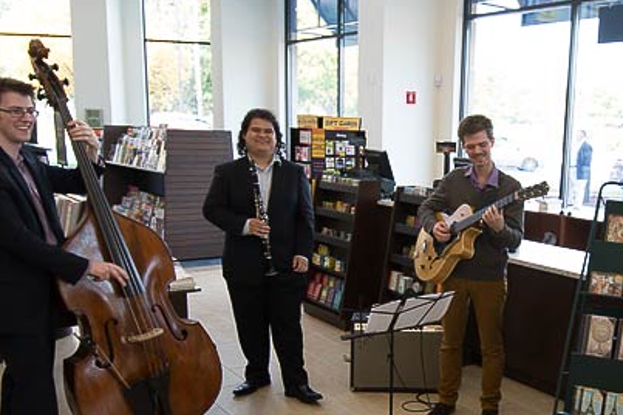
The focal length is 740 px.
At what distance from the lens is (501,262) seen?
4180 mm

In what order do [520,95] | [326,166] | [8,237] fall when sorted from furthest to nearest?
[520,95], [326,166], [8,237]

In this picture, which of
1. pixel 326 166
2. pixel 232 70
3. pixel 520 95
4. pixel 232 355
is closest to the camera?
pixel 232 355

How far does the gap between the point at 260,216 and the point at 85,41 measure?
11.0m

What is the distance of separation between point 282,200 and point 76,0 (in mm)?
11095

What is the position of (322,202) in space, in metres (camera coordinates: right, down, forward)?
(0.13, -0.03, 6.75)

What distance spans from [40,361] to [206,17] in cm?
1278

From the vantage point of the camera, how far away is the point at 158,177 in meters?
9.55

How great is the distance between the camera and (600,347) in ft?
9.37

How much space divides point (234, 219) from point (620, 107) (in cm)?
518

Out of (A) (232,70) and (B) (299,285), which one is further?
(A) (232,70)

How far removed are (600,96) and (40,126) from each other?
11336 mm

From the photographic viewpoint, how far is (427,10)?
9.83 m

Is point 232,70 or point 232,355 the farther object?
point 232,70

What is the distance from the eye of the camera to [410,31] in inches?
383

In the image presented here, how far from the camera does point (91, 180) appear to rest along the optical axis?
3621mm

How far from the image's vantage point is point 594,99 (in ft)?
26.8

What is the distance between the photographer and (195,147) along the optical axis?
31.5 ft

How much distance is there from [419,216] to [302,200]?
752 mm

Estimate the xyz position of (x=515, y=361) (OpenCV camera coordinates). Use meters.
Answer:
(1.44, 1.08, 4.97)

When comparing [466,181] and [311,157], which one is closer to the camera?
[466,181]

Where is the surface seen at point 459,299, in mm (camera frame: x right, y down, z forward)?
(881, 544, 4269)

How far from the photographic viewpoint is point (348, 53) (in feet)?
42.6
